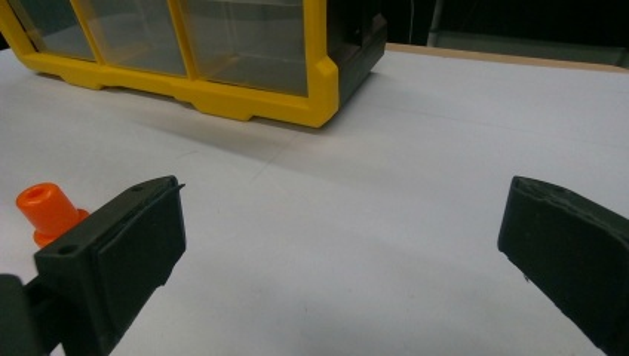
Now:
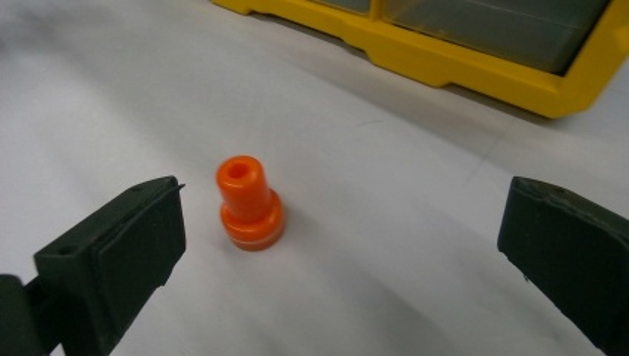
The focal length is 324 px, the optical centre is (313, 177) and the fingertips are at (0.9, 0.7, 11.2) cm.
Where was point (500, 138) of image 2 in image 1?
[284, 147]
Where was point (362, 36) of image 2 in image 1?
[186, 92]
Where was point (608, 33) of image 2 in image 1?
[313, 66]
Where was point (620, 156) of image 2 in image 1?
[364, 144]
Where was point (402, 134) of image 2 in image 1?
[212, 157]
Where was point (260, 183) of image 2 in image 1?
[58, 199]
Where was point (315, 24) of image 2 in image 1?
[152, 89]
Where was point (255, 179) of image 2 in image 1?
[51, 196]
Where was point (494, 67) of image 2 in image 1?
[271, 99]
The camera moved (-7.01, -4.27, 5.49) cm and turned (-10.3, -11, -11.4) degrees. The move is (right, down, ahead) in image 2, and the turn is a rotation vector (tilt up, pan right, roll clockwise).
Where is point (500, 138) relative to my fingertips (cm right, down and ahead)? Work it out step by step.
Match in image 1: (284, 147)
Lens distortion: small
Without the rotation = (284, 147) rotated by (10.3, 11, 11.4) degrees = (359, 88)
Shift in x = 359 - 500 = -141 px
Pixels from centre = 359 - 313 = 46 px
Depth = (focal length · move right - pixels from centre · move ahead) / shift = (324 · (-7.01) - 46 · 5.49) / (-141) = (-2271.24 - 252.54) / (-141) = -2523.78 / (-141) = 17.9 cm
Right of the camera = (x - centre x) · depth / focal length = (500 - 313) · 17.9 / 324 = 10.3 cm
Down from the camera = (y - centre y) · depth / focal length = (138 - 177) · 17.9 / 324 = -2.2 cm
Offset = (right, down, depth) - fingertips = (10.3, -2.2, 17.9) - (0.9, 0.7, 11.2) = (9.4, -2.9, 6.7) cm
Between the fingers? no
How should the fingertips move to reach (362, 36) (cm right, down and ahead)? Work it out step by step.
Match in image 1: (186, 92)
Lens distortion: small
Without the rotation = (186, 92) rotated by (10.3, 11, 11.4) degrees = (272, 14)
Shift in x = 272 - 362 = -90 px
Pixels from centre = 272 - 313 = -41 px
Depth = (focal length · move right - pixels from centre · move ahead) / shift = (324 · (-7.01) - (-41) · 5.49) / (-90) = (-2271.24 - (-225.09)) / (-90) = -2046.15 / (-90) = 22.7 cm
Right of the camera = (x - centre x) · depth / focal length = (362 - 313) · 22.7 / 324 = 3.4 cm
Down from the camera = (y - centre y) · depth / focal length = (36 - 177) · 22.7 / 324 = -9.9 cm
Offset = (right, down, depth) - fingertips = (3.4, -9.9, 22.7) - (0.9, 0.7, 11.2) = (2.5, -10.6, 11.5) cm
Between the fingers? no
